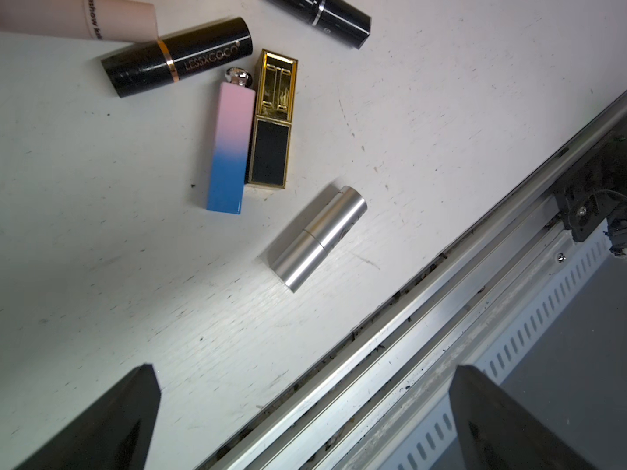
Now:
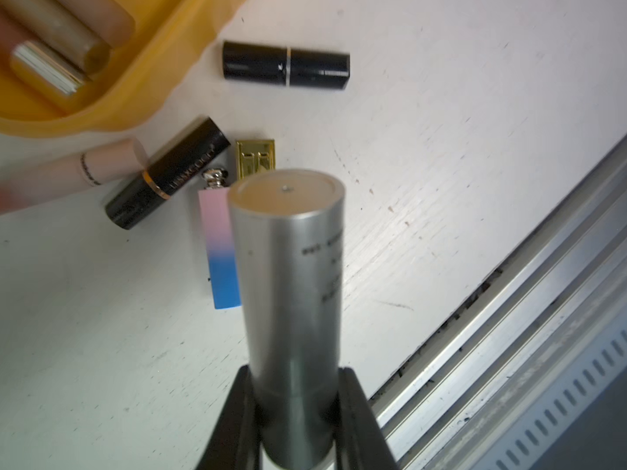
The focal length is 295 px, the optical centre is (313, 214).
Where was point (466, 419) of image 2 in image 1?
[407, 388]
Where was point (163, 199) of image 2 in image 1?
[172, 80]
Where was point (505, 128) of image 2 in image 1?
[466, 133]
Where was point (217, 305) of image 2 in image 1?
[209, 207]
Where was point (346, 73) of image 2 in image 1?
[367, 32]
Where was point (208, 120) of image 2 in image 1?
[239, 19]
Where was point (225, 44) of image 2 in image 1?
out of view
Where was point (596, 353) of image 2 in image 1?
[506, 339]
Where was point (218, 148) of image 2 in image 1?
[242, 51]
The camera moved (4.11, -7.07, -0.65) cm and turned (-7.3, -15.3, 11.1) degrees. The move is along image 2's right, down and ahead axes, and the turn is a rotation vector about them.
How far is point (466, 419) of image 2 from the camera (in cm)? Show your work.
Same point in image 1: (407, 388)
Lens distortion: small, but non-square pixels can throw off triangulation
Depth ≈ 23.2 cm
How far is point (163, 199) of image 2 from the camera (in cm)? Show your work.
Same point in image 1: (172, 80)
Lens distortion: small, but non-square pixels can throw off triangulation
Depth ≈ 17.6 cm
